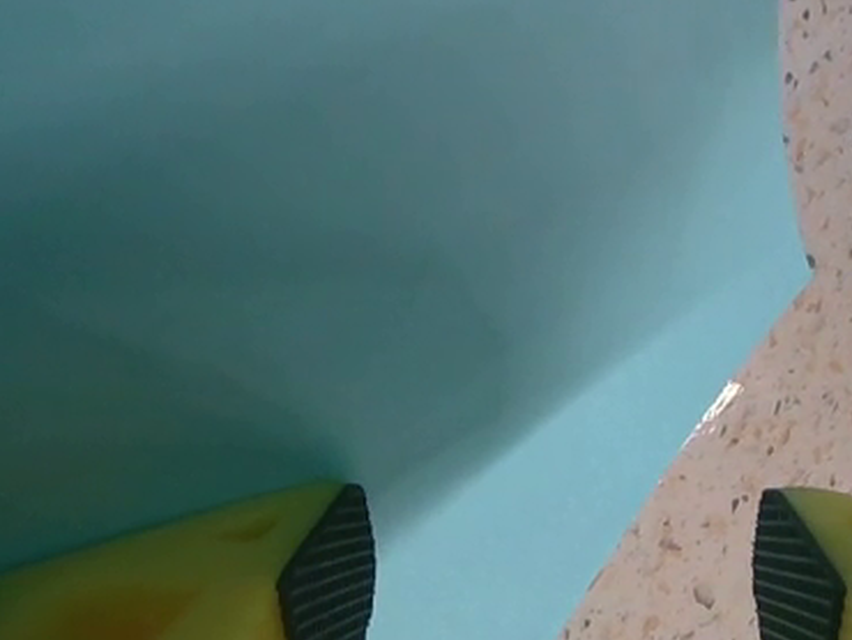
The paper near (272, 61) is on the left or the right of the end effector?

Left.

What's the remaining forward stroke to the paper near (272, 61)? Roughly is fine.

Approximately 1 cm.

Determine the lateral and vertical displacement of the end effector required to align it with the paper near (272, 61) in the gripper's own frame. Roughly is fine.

3 cm to the left; 5 cm up.

